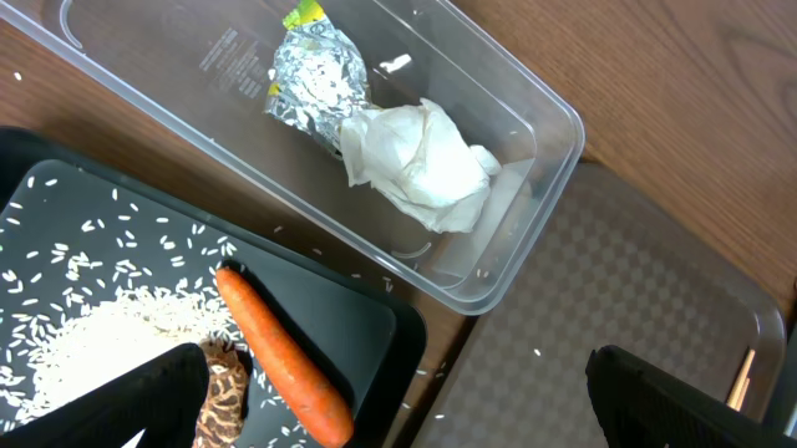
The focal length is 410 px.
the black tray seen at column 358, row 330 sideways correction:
left 1.2 in
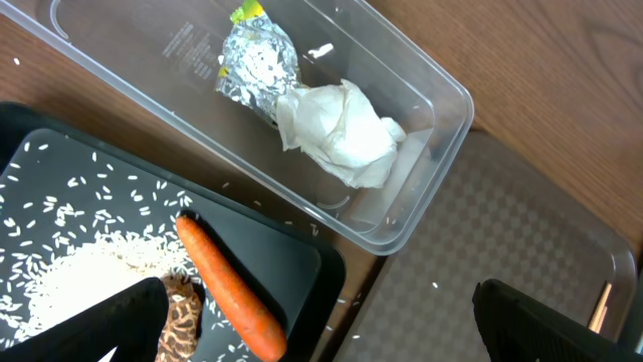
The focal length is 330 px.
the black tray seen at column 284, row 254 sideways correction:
left 1.3 in
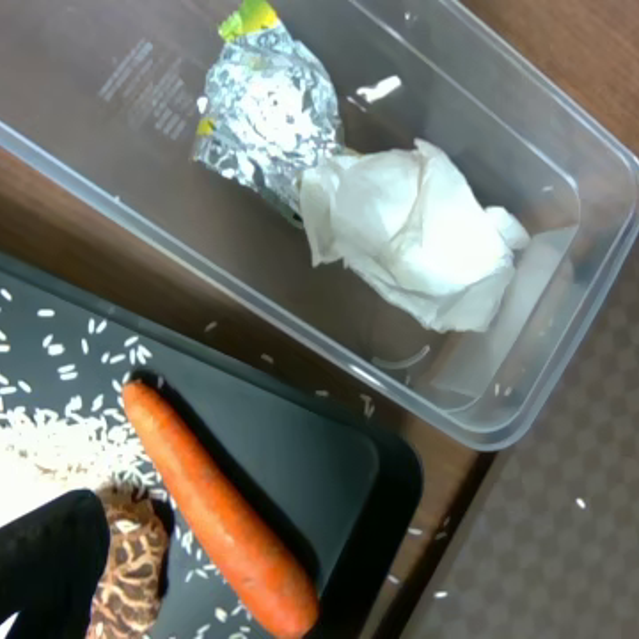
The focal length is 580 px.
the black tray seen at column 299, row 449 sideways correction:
left 1.6 in
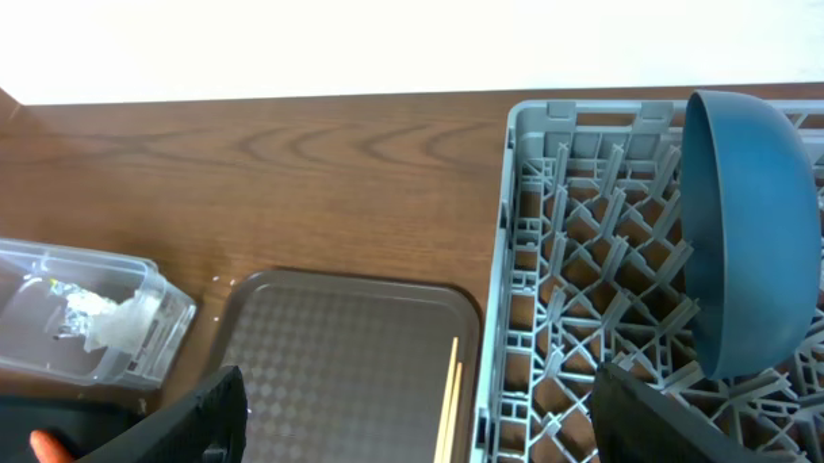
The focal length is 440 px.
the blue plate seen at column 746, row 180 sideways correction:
right 6.6 in
